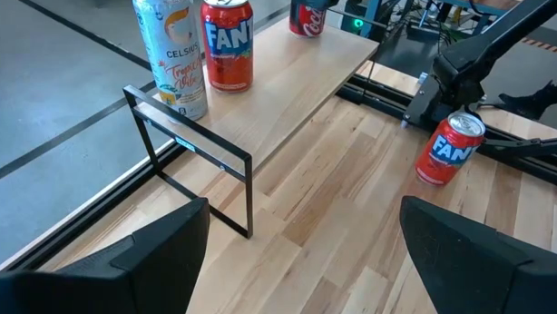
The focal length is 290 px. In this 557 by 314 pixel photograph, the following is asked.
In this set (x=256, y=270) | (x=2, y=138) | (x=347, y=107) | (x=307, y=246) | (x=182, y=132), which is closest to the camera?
(x=182, y=132)

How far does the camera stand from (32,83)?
2.083 metres

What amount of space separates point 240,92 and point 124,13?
10.123ft

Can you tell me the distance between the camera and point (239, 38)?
0.362 metres

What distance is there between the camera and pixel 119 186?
0.475 m

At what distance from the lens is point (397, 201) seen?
0.499 meters

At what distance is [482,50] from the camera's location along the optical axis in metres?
0.490

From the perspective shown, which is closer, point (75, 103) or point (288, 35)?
point (288, 35)

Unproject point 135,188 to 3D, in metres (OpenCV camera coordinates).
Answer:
(-0.237, 0.052, 0.484)

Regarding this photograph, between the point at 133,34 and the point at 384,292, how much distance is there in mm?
2879

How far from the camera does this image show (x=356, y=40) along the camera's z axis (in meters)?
0.560

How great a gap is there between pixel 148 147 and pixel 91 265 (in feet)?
1.435

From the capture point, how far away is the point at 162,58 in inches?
12.19

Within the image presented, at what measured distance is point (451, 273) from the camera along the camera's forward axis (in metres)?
0.078

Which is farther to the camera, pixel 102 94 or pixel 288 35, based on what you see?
pixel 102 94

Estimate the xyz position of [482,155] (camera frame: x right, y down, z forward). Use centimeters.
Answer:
(40.8, -0.3, 58.3)

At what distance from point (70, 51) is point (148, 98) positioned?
2.669 metres

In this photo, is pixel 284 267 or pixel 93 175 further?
pixel 93 175

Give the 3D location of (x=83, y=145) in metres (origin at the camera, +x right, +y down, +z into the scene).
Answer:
(-1.161, -0.067, 1.732)

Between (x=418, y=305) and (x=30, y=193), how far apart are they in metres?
1.836

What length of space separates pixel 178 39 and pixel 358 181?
1.215 ft

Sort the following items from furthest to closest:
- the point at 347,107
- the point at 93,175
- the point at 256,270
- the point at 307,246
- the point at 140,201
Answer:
the point at 93,175
the point at 347,107
the point at 140,201
the point at 307,246
the point at 256,270

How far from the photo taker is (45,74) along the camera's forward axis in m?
2.157
